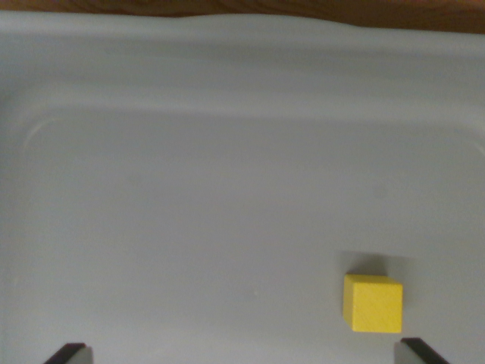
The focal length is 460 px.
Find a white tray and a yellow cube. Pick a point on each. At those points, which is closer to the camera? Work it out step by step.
White tray: at (202, 170), depth: about 46.1 cm
Yellow cube: at (373, 297), depth: about 41.8 cm
Depths: 41.8 < 46.1
Answer: yellow cube
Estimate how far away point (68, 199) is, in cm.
46.1
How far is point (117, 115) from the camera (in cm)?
46.2
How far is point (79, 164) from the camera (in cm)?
46.1
